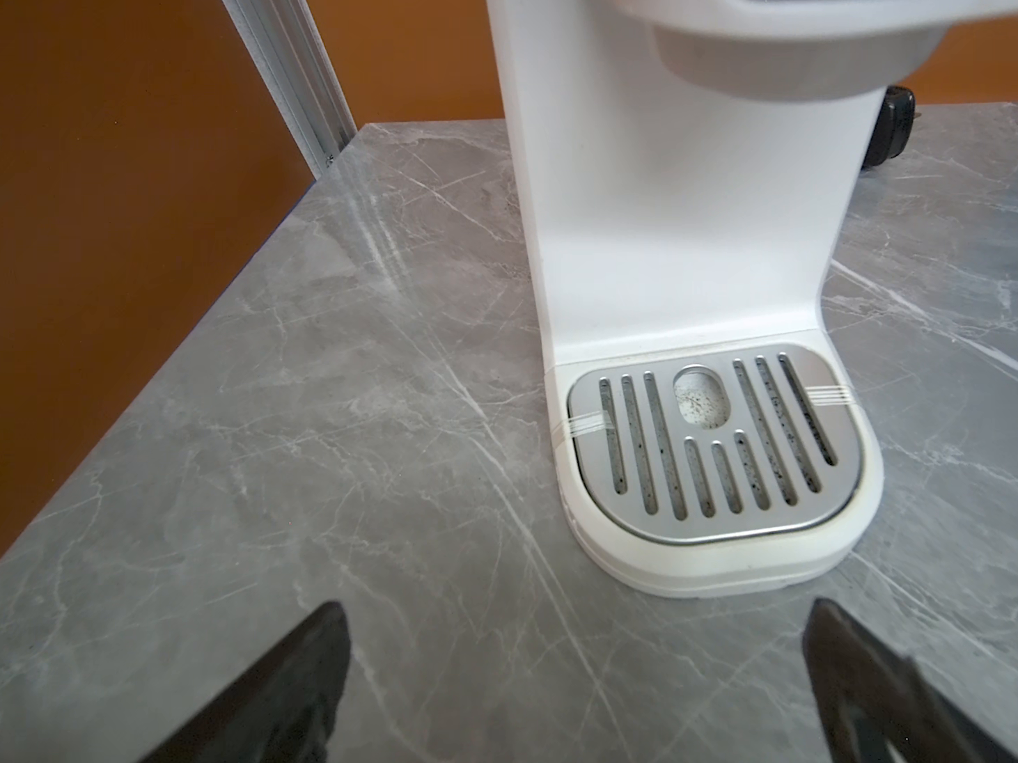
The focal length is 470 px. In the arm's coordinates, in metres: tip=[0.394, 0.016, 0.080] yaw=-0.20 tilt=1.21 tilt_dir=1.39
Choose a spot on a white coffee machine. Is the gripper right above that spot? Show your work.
White coffee machine: at (754, 435)
Going straight down, the gripper lands at: (594, 690)
Error right in the image ~ 0.060 m
Error up in the image ~ 0.066 m
Image right, in the arm's axes = (cos(yaw), sin(yaw)) = (cos(-0.20), sin(-0.20)) = (0.980, -0.199)
Image up, in the arm's axes = (-sin(yaw), cos(yaw)) = (0.199, 0.980)
Move = error right * image right + error up * image up = 0.060 * (0.980, -0.199) + 0.066 * (0.199, 0.980) = (0.072, 0.053) m
Target = tip + move = (0.394, 0.016) + (0.072, 0.053) = (0.466, 0.069) m
Length of the move = sqrt(0.072**2 + 0.053**2) = 0.089 m
Lined up (within 0.02 m)? 0.089 >= 0.02, so no
